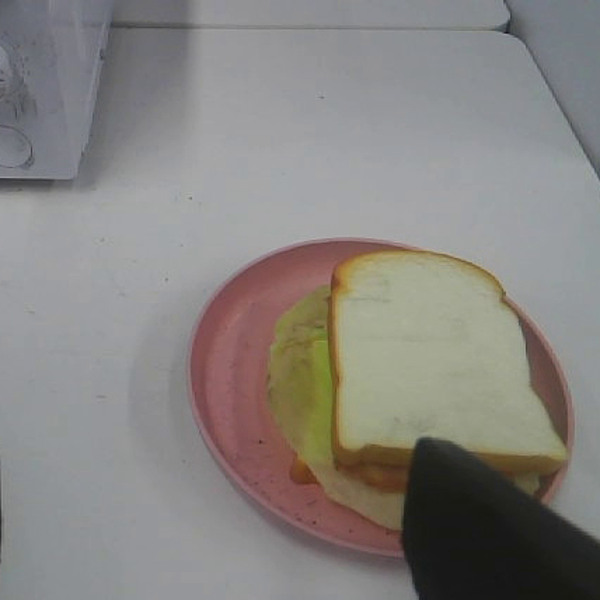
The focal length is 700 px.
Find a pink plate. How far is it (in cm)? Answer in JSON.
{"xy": [236, 325], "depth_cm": 44.2}
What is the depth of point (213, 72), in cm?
64.4
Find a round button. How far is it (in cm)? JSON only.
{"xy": [4, 146], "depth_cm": 49.3}
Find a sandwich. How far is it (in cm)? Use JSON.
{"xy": [407, 351], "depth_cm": 37.5}
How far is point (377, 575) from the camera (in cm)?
35.1
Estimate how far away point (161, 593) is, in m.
0.344
